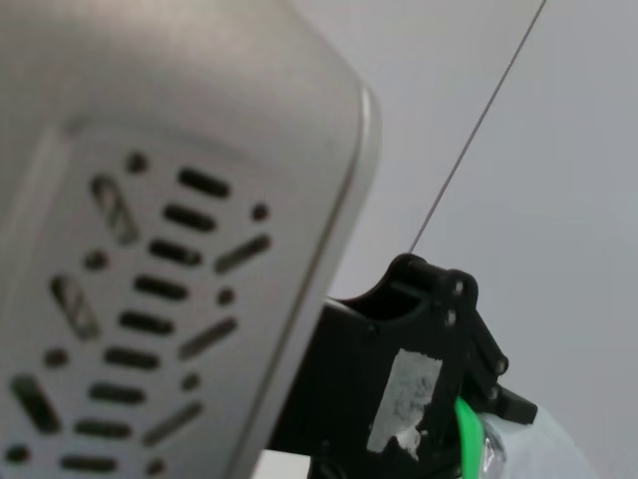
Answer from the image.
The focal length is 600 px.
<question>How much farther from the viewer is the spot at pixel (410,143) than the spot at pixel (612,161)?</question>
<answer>88 millimetres</answer>
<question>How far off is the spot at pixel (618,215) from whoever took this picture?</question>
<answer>419 millimetres</answer>
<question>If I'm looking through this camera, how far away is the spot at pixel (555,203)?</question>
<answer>450 millimetres</answer>
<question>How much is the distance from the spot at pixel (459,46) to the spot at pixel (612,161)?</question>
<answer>160 millimetres</answer>
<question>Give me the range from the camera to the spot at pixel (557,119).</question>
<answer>460 millimetres</answer>
